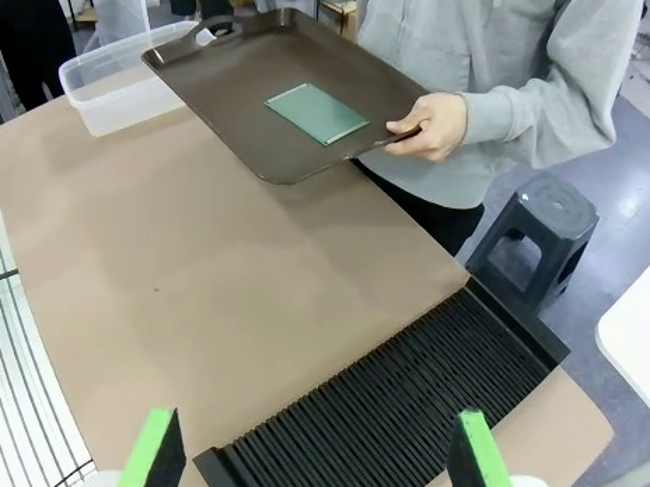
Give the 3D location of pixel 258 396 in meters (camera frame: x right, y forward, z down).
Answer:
(-0.084, 0.616, 0.195)

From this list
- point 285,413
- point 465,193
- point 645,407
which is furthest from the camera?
point 645,407

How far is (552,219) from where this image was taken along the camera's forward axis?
1.47 meters

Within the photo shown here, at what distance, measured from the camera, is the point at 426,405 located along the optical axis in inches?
23.59

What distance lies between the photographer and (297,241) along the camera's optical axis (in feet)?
2.56

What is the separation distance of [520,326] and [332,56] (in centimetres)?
49.8

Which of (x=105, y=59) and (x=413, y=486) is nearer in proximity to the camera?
(x=413, y=486)

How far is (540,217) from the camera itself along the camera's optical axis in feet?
4.80

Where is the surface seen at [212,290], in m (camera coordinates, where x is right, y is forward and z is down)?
(-0.163, 0.714, 0.067)

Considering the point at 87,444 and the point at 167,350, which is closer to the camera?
the point at 87,444

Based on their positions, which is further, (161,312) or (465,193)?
(465,193)

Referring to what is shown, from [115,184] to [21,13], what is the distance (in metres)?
1.16

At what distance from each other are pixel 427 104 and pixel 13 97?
195.1 centimetres

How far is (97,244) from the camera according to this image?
0.76m

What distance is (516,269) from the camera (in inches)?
70.46

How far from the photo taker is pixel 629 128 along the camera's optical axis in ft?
8.45

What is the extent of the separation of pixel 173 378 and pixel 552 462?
0.52 meters

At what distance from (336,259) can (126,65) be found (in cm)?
67.9

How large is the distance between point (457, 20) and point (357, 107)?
197mm

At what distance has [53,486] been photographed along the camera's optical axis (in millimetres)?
621

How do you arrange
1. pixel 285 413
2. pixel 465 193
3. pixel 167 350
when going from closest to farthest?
pixel 285 413 → pixel 167 350 → pixel 465 193

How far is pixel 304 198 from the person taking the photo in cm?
83.9

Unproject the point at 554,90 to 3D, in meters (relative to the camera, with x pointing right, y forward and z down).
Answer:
(0.310, 0.614, -0.211)
